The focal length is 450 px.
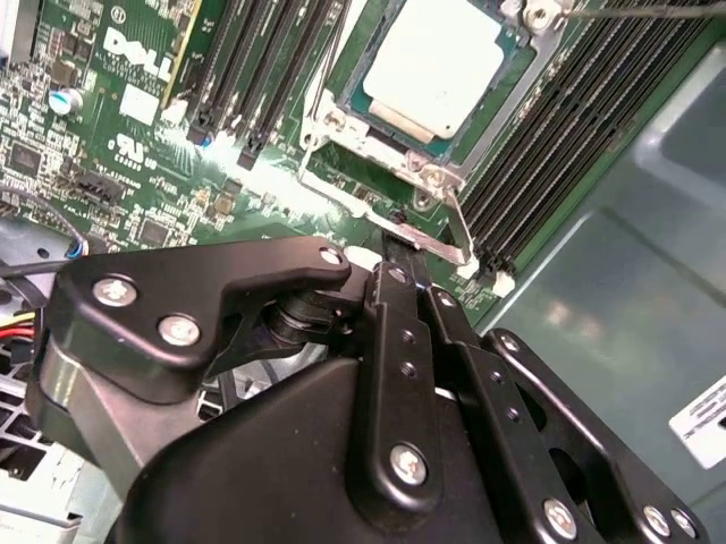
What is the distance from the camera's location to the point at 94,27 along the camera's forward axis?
0.17 meters

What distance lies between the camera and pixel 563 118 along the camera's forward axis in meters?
0.18

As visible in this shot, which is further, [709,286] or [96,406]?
[709,286]

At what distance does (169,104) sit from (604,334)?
17.5cm

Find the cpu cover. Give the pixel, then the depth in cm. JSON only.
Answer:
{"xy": [363, 134], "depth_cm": 18.1}

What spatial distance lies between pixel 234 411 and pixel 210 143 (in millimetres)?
134

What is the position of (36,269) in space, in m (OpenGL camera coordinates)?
(-0.145, 0.000, -0.198)

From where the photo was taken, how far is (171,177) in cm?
19.4

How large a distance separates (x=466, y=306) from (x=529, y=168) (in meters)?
0.08

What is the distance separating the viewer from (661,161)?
17.6 cm

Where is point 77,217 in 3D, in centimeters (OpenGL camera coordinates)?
(-12.9, 2.4, -20.3)

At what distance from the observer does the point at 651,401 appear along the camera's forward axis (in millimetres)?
136

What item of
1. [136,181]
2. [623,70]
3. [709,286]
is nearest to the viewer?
[709,286]

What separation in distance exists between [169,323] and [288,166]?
0.13 meters

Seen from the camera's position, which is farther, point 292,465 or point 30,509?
point 30,509

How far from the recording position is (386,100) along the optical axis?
0.566 ft

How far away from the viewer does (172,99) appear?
6.13 inches

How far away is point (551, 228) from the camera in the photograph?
20.7 centimetres

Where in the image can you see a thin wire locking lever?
[459,227]
